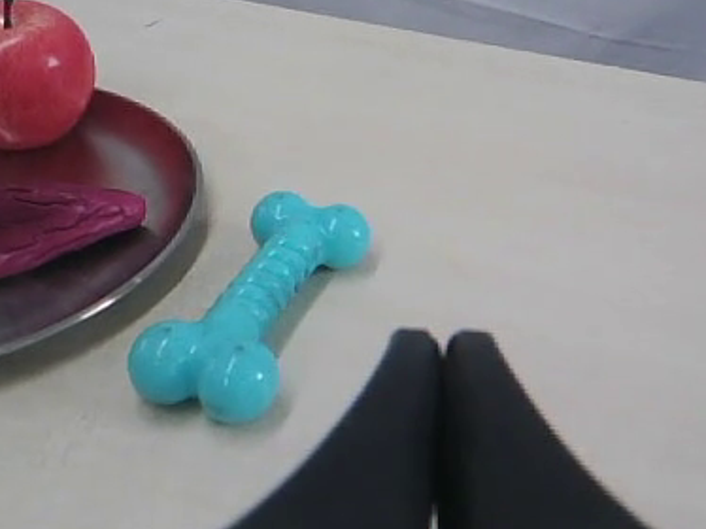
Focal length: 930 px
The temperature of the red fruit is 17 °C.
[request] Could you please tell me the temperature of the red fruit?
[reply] 17 °C
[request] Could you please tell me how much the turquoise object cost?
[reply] I'm sorry, but the photo can't show what it cost.
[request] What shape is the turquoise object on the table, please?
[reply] Like a bone
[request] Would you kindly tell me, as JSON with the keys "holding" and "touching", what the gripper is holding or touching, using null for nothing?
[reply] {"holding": null, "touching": null}
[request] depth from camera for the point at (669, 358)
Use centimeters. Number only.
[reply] 41.5
